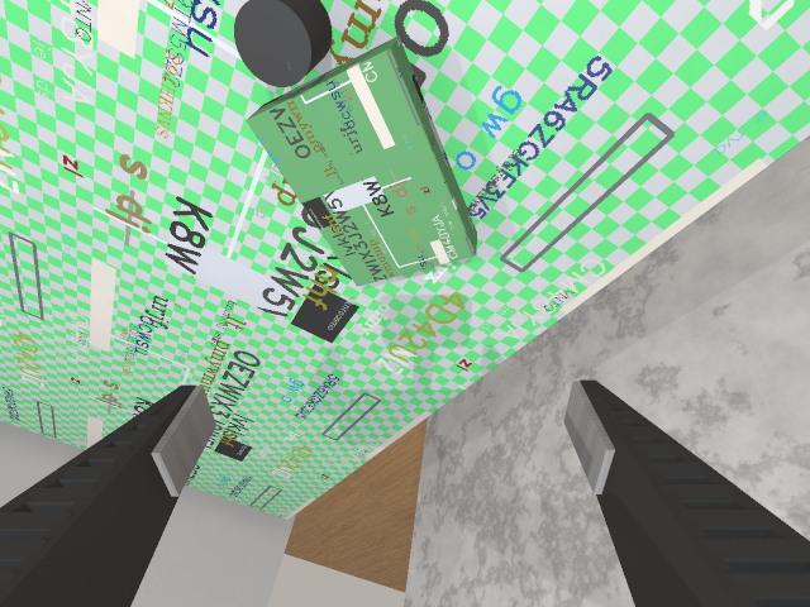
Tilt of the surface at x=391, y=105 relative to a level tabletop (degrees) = 0
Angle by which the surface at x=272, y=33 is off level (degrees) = 0
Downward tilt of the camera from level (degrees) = 45
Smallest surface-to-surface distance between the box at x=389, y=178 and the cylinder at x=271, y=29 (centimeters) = 0.5
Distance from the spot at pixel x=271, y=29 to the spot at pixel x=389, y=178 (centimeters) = 8.7
